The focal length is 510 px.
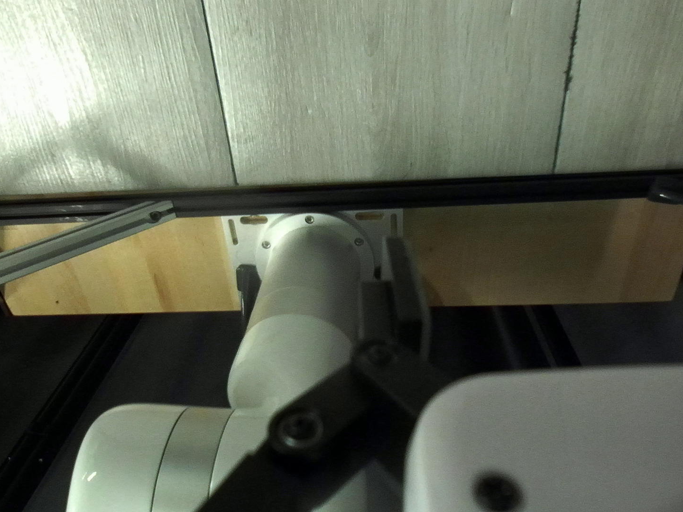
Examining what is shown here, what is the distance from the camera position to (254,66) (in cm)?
44.4

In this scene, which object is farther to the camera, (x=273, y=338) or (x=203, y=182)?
(x=203, y=182)

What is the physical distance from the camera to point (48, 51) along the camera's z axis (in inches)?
17.81

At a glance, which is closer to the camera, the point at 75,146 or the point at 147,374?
the point at 75,146

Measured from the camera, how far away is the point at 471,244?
1.710 feet

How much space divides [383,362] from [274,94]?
1.294 ft

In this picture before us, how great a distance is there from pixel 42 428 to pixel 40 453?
41mm

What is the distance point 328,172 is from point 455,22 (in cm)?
17.2

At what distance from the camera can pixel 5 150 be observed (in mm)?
508

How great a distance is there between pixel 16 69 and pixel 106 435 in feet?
1.166

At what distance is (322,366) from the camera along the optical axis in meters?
0.344

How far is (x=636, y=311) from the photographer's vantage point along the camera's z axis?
652mm

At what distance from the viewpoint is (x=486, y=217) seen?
1.644 feet

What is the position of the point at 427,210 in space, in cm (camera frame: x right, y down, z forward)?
(8.5, -4.5, 50.2)

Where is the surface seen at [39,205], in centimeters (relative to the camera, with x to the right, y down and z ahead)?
(-31.2, -5.3, 52.6)

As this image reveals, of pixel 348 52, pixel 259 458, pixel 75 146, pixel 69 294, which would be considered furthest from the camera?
pixel 69 294

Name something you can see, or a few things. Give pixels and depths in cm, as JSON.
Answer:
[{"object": "metal rail", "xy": [39, 256], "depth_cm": 43.9}]

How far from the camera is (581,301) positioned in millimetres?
551
